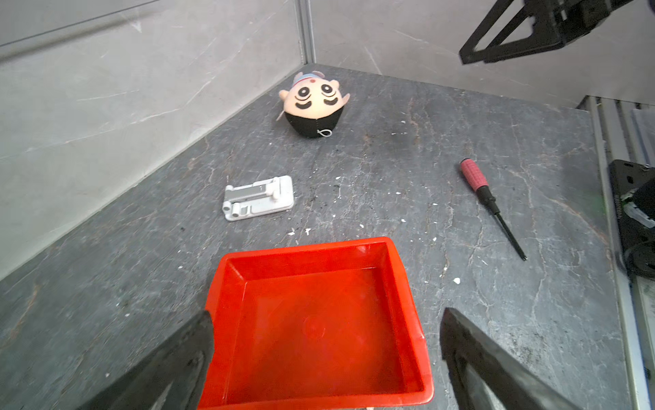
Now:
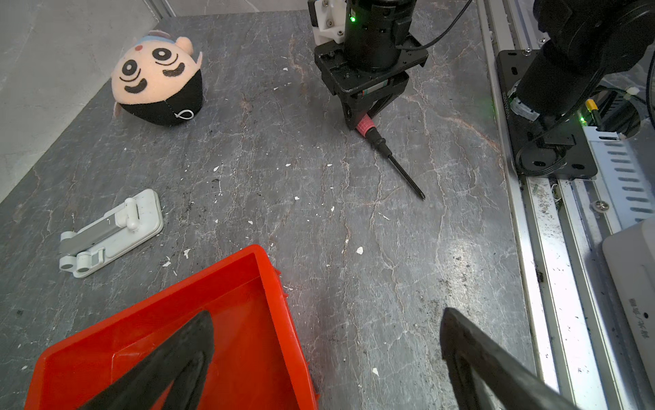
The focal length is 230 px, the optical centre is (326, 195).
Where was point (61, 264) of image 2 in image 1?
[224, 206]
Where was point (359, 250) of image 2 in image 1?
[456, 280]
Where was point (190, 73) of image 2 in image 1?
[338, 106]
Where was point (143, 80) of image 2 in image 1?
[310, 102]
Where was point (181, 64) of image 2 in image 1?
[336, 98]
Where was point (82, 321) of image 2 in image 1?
[223, 251]
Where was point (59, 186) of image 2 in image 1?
[220, 154]
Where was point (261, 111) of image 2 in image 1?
[380, 147]
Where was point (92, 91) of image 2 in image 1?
[251, 98]
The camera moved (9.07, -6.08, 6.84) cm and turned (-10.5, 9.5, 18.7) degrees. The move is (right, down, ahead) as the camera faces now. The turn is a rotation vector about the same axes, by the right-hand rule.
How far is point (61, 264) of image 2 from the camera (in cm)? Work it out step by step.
In image 1: (224, 206)
Lens distortion: small
Corrected for the turn = (224, 206) rotated by (10.5, -9.5, -18.7) degrees = (179, 205)
Parallax in x = 179 − 61 = 118 px
Pixels from centre = 179 − 326 = -147 px
Depth = (focal length × move right − pixels from centre × move ahead) ÷ parallax = (230 × 9.07 − (-147) × 6.84) ÷ 118 = (2086.1 − (-1005.48)) ÷ 118 = 3091.58 ÷ 118 = 26.2 cm
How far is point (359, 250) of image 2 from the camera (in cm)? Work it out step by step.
In image 1: (456, 280)
Lens distortion: small
Corrected for the turn = (456, 280) rotated by (10.5, -9.5, -18.7) degrees = (418, 196)
Parallax in x = 418 − 359 = 59 px
Pixels from centre = 418 − 326 = 92 px
Depth = (focal length × move right − pixels from centre × move ahead) ÷ parallax = (230 × 9.07 − 92 × 6.84) ÷ 59 = (2086.1 − 629.28) ÷ 59 = 1456.82 ÷ 59 = 24.7 cm
